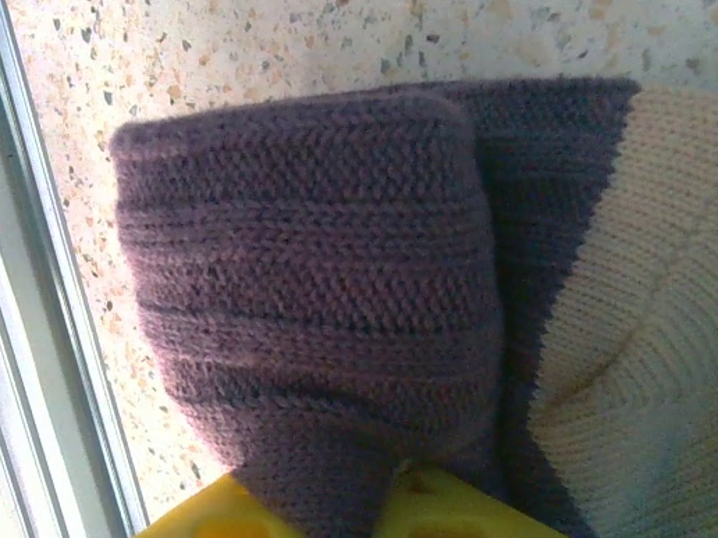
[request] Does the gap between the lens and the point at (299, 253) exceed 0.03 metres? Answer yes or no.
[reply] yes
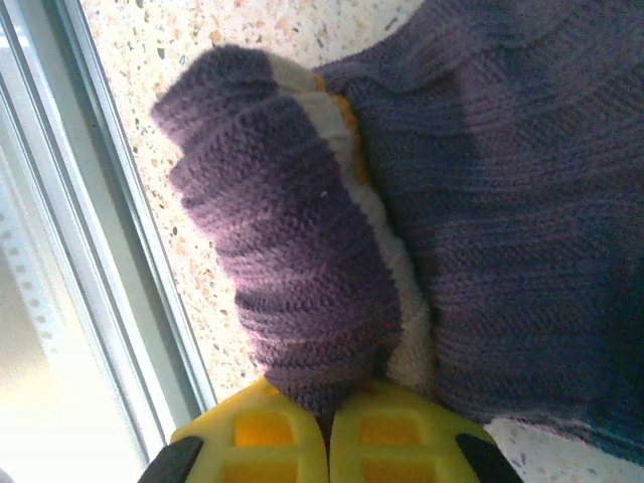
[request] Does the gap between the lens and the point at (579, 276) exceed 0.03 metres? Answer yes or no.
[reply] yes
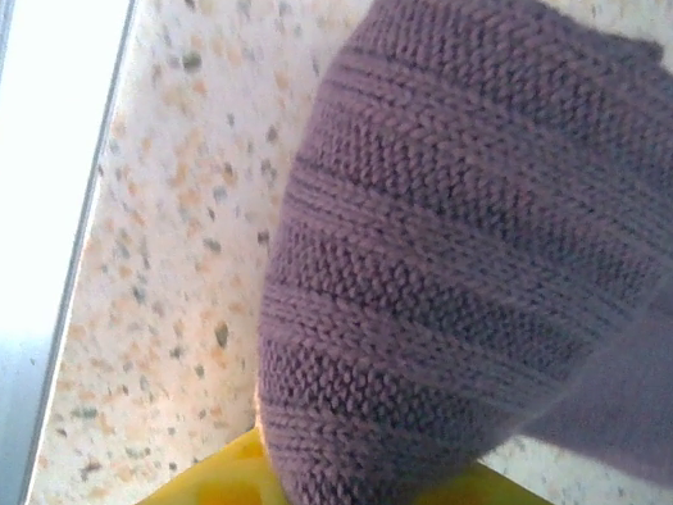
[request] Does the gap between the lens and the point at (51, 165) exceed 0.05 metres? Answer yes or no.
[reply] yes
